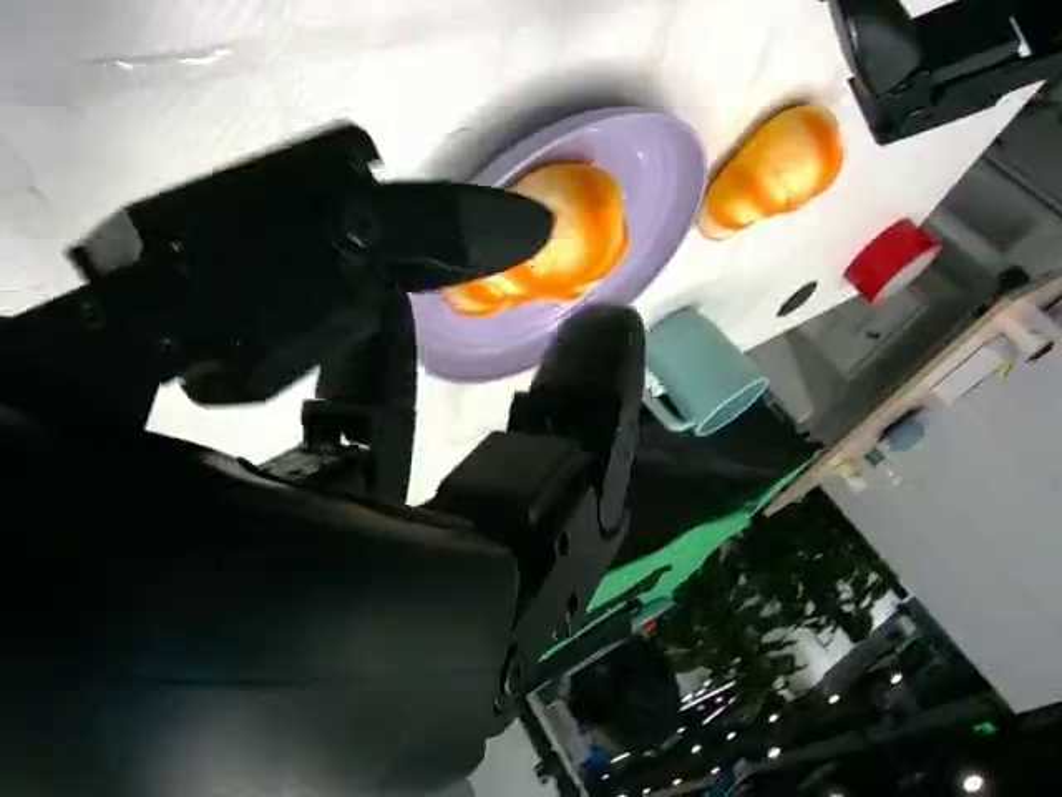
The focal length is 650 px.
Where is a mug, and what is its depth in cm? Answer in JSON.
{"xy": [706, 374], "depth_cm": 54.7}
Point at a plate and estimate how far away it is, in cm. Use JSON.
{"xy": [664, 158], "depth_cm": 35.8}
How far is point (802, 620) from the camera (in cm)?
380.7
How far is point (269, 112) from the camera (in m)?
0.224
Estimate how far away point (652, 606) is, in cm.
157.7
